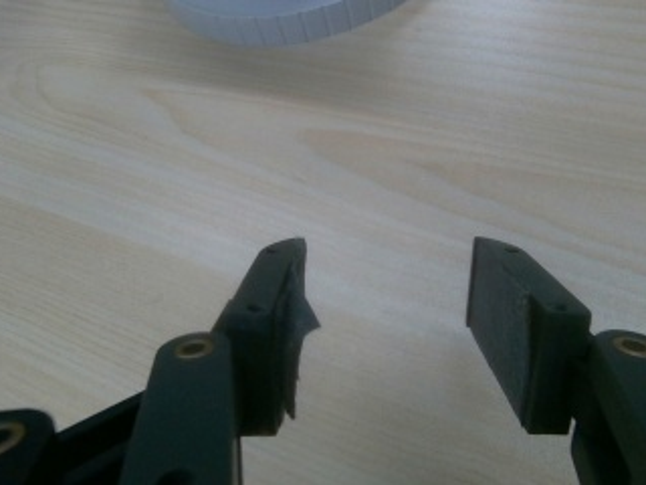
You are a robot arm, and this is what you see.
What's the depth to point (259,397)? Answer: Close to 75 mm.
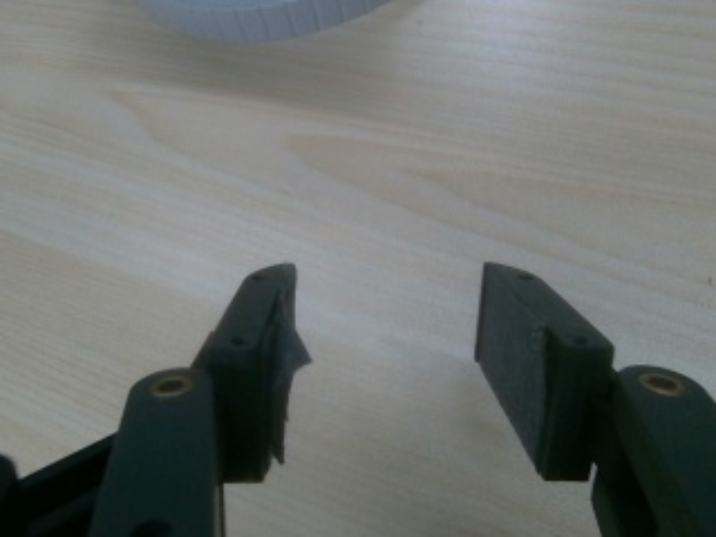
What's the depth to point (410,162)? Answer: Close to 161 mm.
